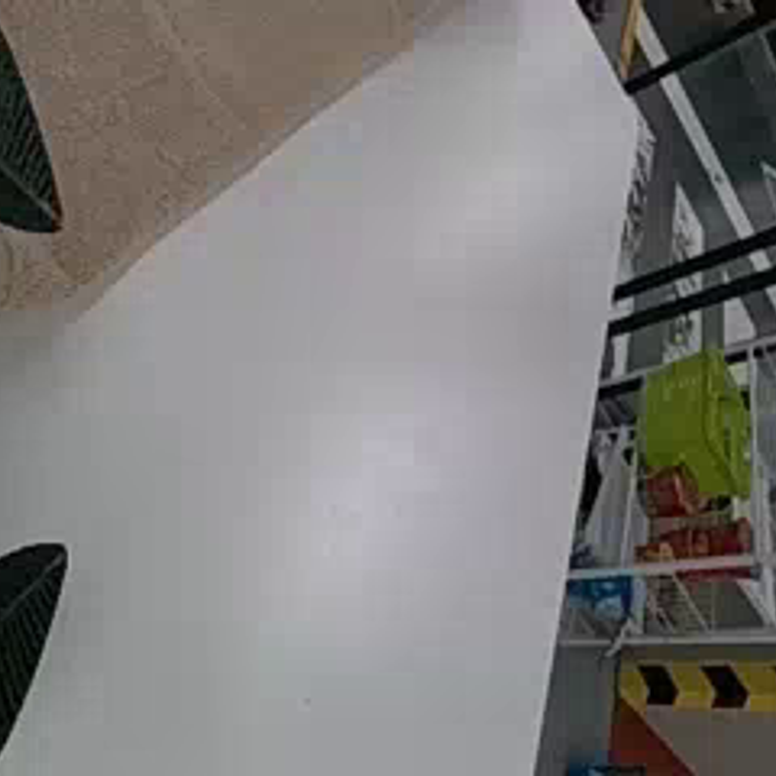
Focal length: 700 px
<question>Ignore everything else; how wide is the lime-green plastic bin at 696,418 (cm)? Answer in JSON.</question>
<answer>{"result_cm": 28.8}</answer>
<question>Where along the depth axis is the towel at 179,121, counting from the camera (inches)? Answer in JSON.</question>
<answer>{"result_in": 12.7}</answer>
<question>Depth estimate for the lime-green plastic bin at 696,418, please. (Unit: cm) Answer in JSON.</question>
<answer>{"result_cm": 170.0}</answer>
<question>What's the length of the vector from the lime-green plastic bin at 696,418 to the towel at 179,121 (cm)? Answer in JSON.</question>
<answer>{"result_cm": 168.9}</answer>
